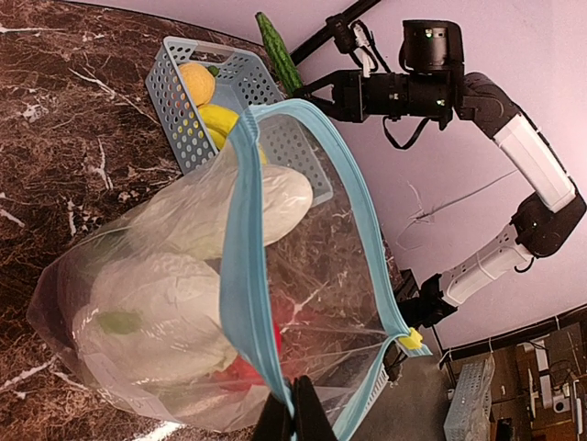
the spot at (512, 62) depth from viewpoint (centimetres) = 56.0
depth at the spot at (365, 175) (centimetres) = 86.3
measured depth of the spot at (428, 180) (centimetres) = 75.8
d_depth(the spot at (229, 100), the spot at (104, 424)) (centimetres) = 32.0
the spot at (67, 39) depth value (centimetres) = 32.8
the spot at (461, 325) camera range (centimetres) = 76.4
